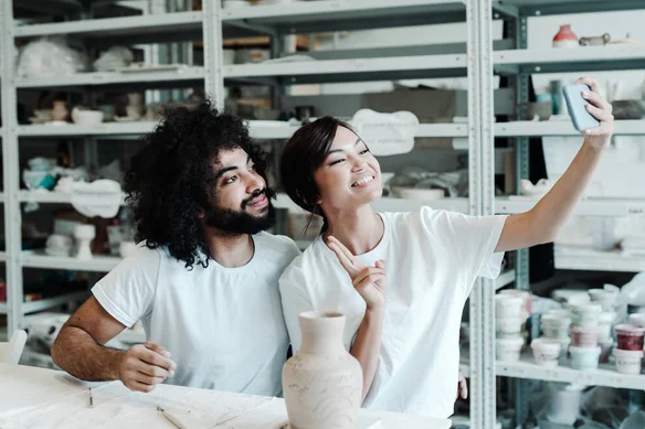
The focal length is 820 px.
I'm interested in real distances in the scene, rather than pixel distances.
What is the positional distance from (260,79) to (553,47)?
1295 millimetres

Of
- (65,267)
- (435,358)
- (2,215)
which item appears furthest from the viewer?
(2,215)

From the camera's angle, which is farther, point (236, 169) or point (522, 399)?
point (522, 399)

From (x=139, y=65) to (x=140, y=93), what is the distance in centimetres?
61

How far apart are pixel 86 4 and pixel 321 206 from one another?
2518mm

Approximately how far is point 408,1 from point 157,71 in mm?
1095

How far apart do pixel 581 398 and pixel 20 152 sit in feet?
9.59

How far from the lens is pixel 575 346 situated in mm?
2748

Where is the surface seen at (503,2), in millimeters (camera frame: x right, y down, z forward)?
(648, -761, 2936)

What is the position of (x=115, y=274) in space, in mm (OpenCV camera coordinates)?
(-501, 144, 1976)

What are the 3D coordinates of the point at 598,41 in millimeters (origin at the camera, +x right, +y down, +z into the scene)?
(936, -589, 2778)

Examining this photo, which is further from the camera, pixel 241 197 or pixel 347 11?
pixel 347 11

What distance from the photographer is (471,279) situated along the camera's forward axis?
1.94m

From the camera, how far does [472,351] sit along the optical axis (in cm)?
286

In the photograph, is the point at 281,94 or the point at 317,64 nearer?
the point at 317,64

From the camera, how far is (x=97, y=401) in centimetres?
166

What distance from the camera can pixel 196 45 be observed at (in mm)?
4860

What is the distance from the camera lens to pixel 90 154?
13.4ft

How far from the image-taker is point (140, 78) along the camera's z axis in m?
3.39

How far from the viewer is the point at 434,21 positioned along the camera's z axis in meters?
3.37

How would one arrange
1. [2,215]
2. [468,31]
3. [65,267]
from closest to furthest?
[468,31]
[65,267]
[2,215]

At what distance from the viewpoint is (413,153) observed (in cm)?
354

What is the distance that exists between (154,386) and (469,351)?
1.56m
